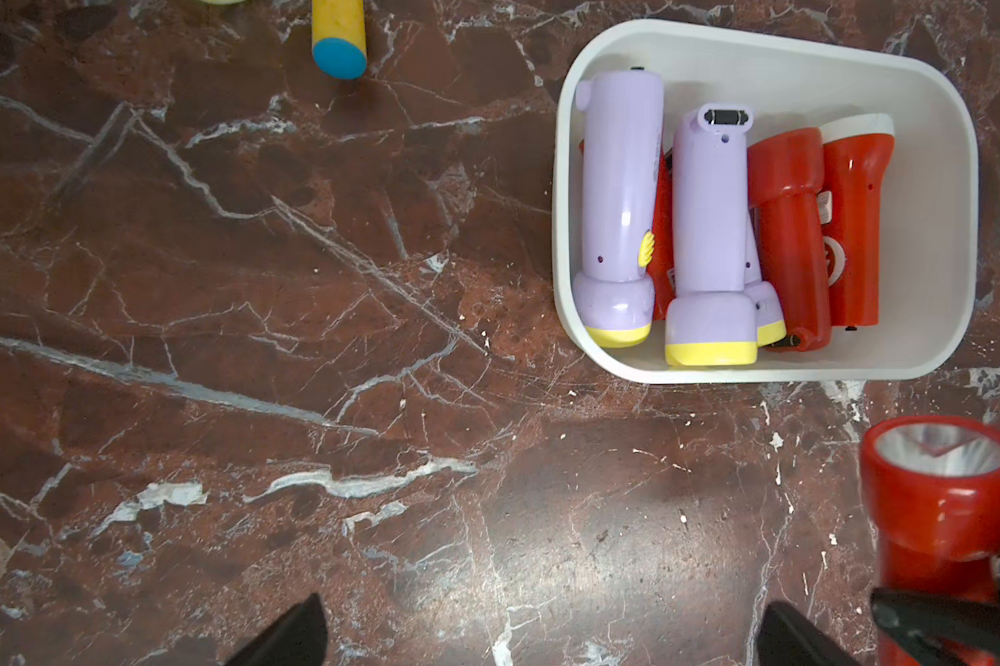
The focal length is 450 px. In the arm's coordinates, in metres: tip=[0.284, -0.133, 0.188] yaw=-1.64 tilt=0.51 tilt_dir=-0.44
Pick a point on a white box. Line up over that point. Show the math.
White box: pixel (930, 181)
Going straight down, the gripper lands at: (482, 461)
Offset right in the picture ≈ 0.269 m
Offset up in the picture ≈ 0.157 m
Picture right, in the arm's axes = (cos(yaw), sin(yaw)) = (cos(-1.64), sin(-1.64)) = (-0.069, -0.998)
Picture up, in the arm's axes = (-sin(yaw), cos(yaw)) = (0.998, -0.069)
Move = offset right · picture right + offset up · picture up = 0.269 · (-0.069, -0.998) + 0.157 · (0.998, -0.069) = (0.138, -0.279) m
Goal = tip + move = (0.284, -0.133) + (0.138, -0.279) = (0.422, -0.412) m
Distance to move = √(0.138² + (-0.279)²) = 0.311 m
Lined up before the move (within 0.02 m)? 0.311 ≥ 0.02, so no
